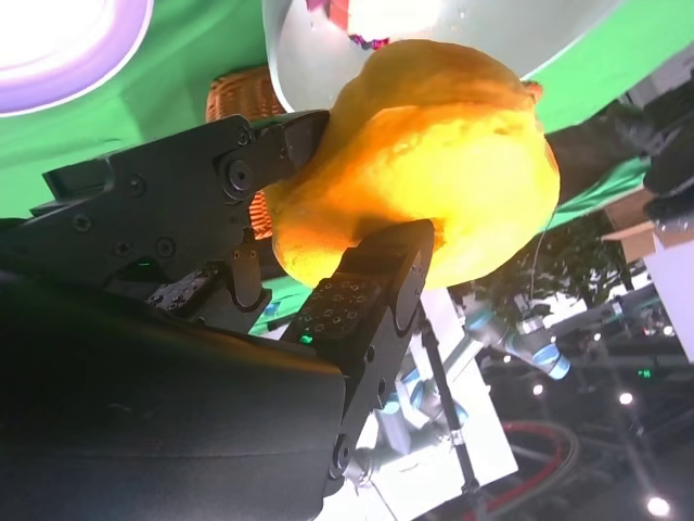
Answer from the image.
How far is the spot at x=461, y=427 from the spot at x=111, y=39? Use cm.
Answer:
approximately 86.7cm
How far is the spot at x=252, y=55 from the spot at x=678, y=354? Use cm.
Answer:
approximately 549.4cm
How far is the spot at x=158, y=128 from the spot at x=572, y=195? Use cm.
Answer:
approximately 95.7cm
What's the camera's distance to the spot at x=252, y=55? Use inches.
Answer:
approximately 11.9in
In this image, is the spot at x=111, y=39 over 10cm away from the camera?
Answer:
yes
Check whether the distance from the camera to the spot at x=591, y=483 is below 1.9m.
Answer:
no
